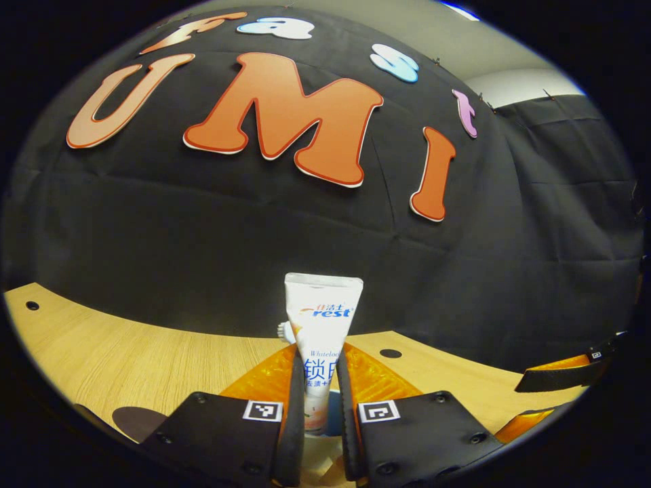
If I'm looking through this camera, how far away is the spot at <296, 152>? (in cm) The depth is 38.9cm.
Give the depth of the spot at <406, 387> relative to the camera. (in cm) It's 7.6cm away.
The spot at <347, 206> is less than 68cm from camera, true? yes
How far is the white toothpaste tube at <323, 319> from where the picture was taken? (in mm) Depth: 112mm.
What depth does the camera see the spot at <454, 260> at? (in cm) Somewhere near 70.5cm.
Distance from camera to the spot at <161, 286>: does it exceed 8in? yes
